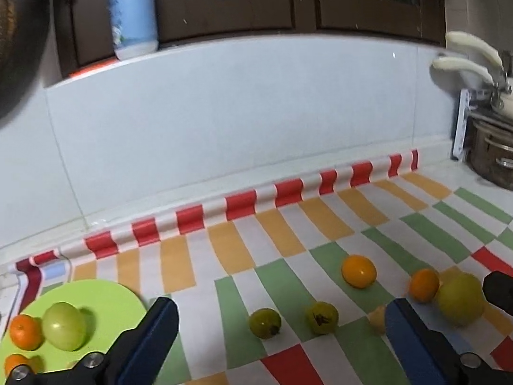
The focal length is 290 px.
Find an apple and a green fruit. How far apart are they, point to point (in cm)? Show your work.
Apple: pixel (62, 322), depth ≈ 20.9 cm
Green fruit: pixel (265, 322), depth ≈ 24.0 cm
Gap across the image ≈ 19.7 cm
Depth gap = 24.0 - 20.9 = 3.1 cm
Straight-line distance = sqrt(gap across the image^2 + depth gap^2) = sqrt(19.7^2 + 3.1^2) = 19.9 cm
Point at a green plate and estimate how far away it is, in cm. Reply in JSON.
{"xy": [112, 309], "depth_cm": 26.2}
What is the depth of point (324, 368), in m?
0.218
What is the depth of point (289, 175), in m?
0.435
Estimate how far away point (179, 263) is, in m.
0.345
